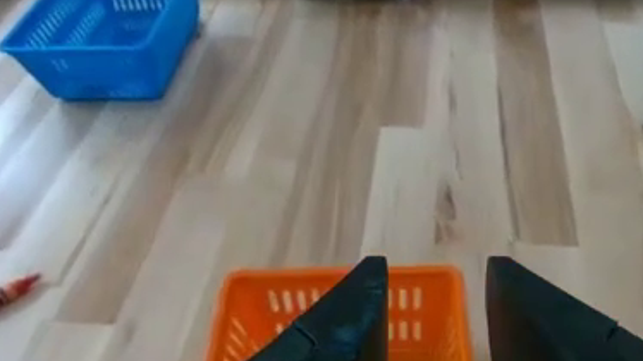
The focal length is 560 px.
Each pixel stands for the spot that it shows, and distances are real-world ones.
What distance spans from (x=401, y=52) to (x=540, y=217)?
0.203 meters

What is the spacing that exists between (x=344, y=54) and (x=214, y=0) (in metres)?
0.167

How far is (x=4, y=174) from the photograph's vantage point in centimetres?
42.6

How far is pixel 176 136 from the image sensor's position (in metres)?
0.432

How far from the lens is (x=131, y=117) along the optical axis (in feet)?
1.491

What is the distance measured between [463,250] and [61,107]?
0.340m

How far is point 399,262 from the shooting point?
33.1 centimetres

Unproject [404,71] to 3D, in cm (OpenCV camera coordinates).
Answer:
(7.0, -9.0, 45.7)

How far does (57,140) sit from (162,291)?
17.7 centimetres

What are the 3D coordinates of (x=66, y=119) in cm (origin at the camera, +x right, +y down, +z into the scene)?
(-19.7, -4.7, 46.1)

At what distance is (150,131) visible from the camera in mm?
440

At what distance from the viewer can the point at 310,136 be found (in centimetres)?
41.5

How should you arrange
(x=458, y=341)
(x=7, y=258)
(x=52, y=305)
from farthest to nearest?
(x=7, y=258), (x=52, y=305), (x=458, y=341)

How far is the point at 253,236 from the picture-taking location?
14.13 inches

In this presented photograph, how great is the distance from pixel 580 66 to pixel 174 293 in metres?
0.353

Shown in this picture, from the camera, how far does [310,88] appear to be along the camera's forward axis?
0.454m

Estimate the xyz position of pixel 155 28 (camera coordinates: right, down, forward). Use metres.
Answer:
(-0.122, -0.113, 0.434)

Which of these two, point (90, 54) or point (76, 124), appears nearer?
point (90, 54)

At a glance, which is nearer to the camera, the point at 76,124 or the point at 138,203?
the point at 138,203

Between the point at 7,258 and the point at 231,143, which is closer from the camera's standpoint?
the point at 7,258

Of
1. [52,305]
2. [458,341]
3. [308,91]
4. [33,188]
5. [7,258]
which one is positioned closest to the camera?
[458,341]

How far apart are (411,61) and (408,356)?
0.264 m

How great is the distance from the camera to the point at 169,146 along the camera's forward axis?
0.426m
